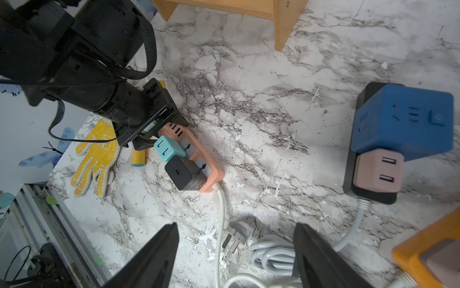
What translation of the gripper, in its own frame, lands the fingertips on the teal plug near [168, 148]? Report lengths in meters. 0.096 m to the left, then 0.027 m down, then 0.150 m forward.
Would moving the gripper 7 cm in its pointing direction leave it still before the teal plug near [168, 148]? Yes.
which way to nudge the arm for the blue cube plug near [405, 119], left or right Right.
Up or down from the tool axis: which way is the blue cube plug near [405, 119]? Up.
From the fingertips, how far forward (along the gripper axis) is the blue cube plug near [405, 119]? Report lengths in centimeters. 9.6 cm.
